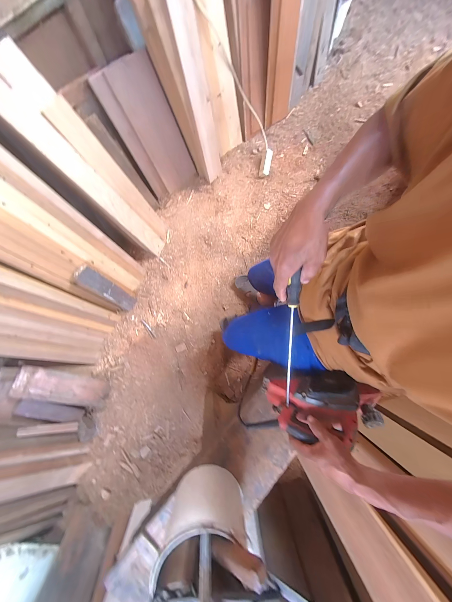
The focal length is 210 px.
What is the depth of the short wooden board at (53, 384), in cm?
102.6
